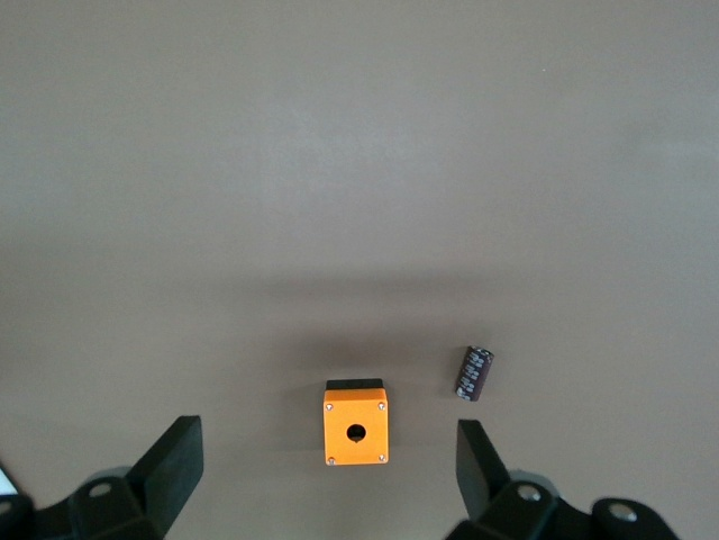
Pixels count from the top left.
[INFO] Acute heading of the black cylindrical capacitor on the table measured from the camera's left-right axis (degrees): 72°
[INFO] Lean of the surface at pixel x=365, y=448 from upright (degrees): 87°
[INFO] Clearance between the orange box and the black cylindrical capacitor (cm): 9 centimeters
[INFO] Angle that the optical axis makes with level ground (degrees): 81°
